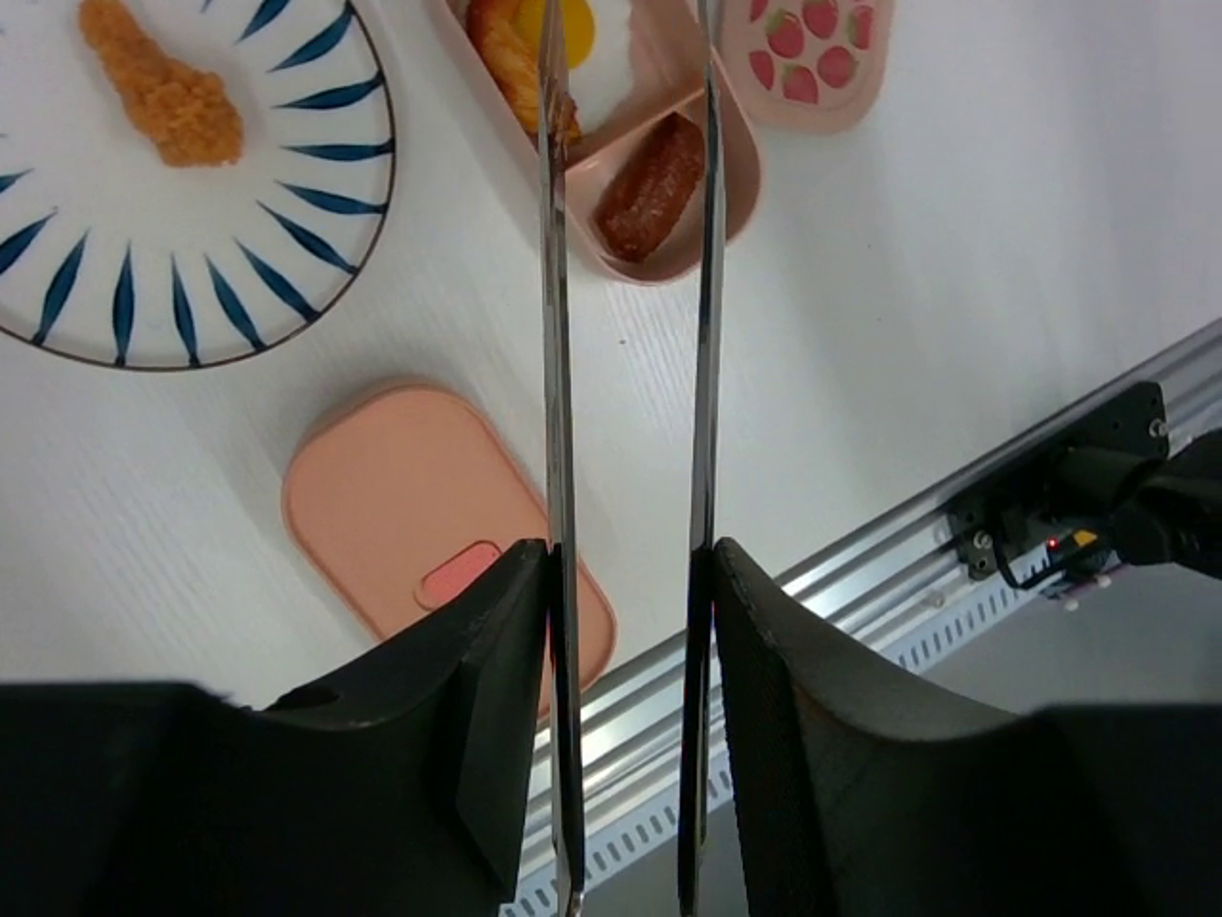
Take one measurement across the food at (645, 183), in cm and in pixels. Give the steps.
True span: about 3.5 cm
Endpoints: (624, 169), (682, 207)
Span in pixels = sqrt((682 - 624)^2 + (207 - 169)^2) = 69 px
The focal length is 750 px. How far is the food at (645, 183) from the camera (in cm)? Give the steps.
Distance = focal length * true span / span in pixels = 750 * 3.5 / 69 = 38.0 cm
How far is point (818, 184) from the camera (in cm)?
42.6
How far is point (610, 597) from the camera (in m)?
0.449
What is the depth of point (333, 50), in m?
0.322
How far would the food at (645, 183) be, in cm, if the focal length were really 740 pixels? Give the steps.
Distance = focal length * true span / span in pixels = 740 * 3.5 / 69 = 37.5 cm
